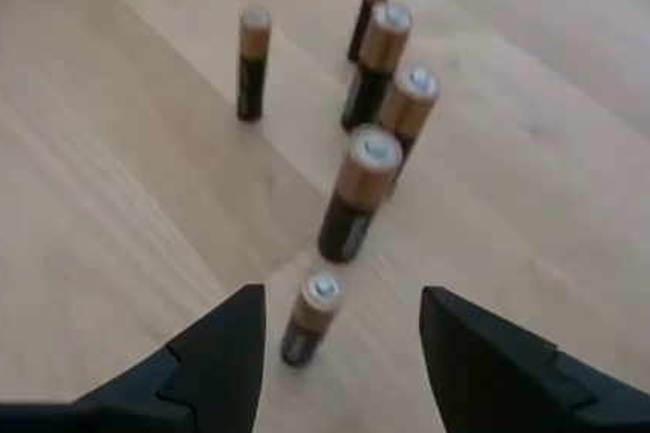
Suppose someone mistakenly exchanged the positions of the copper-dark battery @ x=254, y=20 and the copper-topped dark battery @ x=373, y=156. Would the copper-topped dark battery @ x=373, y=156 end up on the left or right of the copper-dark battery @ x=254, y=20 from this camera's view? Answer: left
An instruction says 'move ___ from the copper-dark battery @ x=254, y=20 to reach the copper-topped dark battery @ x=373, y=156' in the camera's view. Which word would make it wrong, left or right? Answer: left
